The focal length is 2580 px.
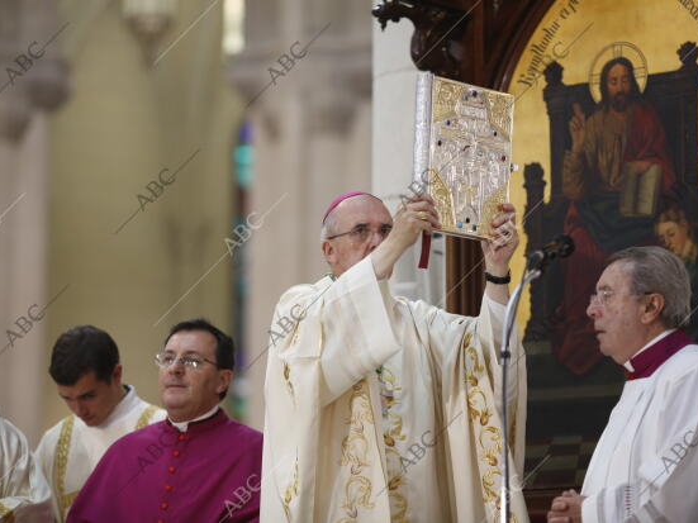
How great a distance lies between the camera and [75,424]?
47.4ft

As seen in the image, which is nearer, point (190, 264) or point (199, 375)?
point (199, 375)

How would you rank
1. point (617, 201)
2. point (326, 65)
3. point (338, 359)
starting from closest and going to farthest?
1. point (338, 359)
2. point (617, 201)
3. point (326, 65)

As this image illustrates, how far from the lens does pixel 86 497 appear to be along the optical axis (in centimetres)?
1206

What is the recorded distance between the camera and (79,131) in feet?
104

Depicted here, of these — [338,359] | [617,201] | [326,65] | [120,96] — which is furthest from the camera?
[120,96]

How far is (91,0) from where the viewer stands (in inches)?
1211

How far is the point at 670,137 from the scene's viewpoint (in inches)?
436

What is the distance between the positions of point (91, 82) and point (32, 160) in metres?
4.37

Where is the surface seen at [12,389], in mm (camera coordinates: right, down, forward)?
(-3571, 1356, 27343)

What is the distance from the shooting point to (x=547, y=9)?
1172 cm

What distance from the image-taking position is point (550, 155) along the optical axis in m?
11.8

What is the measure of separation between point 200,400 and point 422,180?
109 inches

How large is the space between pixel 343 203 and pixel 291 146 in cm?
1768

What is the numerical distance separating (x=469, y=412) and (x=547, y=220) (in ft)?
5.81

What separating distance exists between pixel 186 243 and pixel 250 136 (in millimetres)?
1715

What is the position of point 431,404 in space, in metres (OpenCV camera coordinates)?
(0.33, 0.57, 10.34)

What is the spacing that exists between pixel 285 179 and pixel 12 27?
338 cm

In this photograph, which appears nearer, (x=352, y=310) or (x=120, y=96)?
(x=352, y=310)

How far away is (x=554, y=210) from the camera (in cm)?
1172

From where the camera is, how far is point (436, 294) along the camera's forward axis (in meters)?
13.5

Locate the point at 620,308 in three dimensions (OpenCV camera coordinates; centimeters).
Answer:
(102, 18, 970)

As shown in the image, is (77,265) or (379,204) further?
(77,265)
